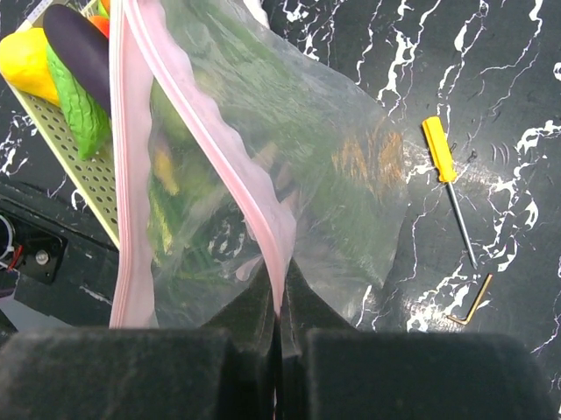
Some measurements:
Which is nearest the camera out of point (x=479, y=276) and point (x=81, y=201)? Point (x=479, y=276), I think.
Is the separation between point (x=44, y=231) and the camera under 10 in? no
Straight-line distance, point (x=483, y=233) to point (x=479, y=276)? (Unit: inches) It comes to 1.8 in.
